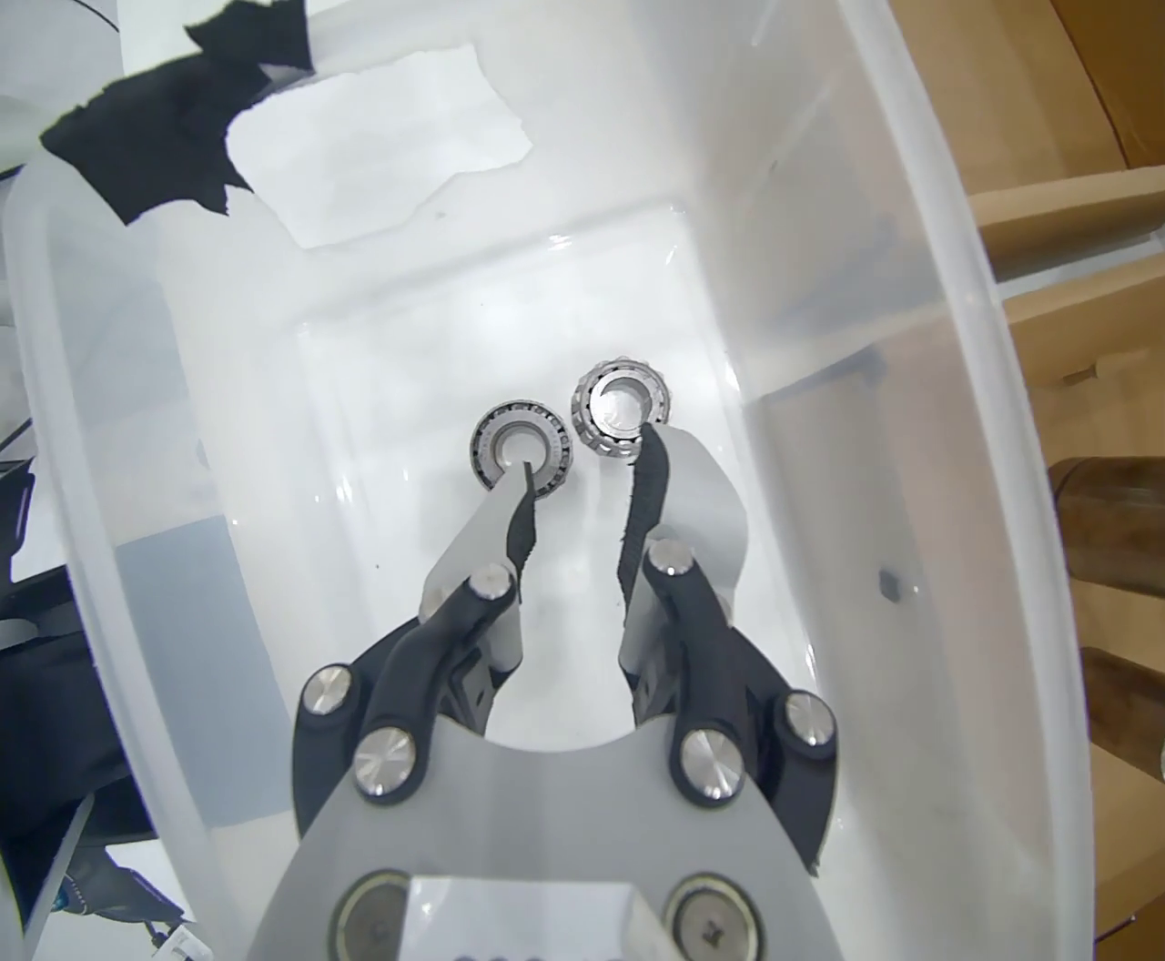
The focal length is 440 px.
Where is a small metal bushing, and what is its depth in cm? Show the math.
Pixel: (621, 395)
Edges: (582, 442), (653, 369)
Span in the image = √((653 − 582)² + (442 − 369)²) = 102 px
Physical span ≈ 3.8 cm
Depth = focal length × physical span / span in the image = 440 × 3.8 / 102 = 16.4 cm
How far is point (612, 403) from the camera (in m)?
0.166
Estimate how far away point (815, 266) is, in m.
0.117
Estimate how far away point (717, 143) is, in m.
0.142
